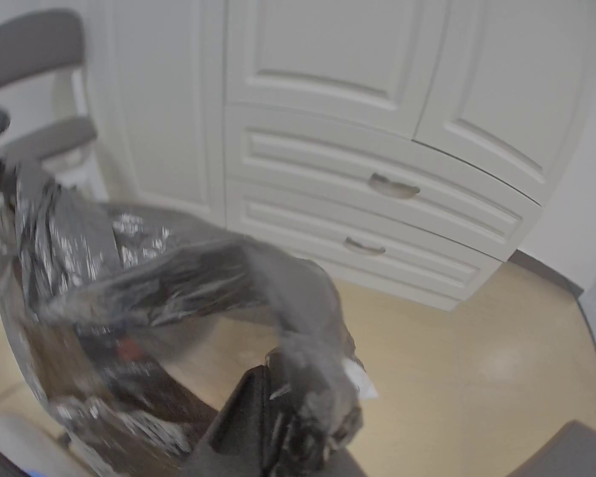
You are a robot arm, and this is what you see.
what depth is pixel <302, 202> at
547 mm
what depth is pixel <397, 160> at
432 mm
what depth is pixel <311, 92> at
390 mm
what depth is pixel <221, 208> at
612 mm
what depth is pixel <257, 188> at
548 mm
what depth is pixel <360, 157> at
448 mm
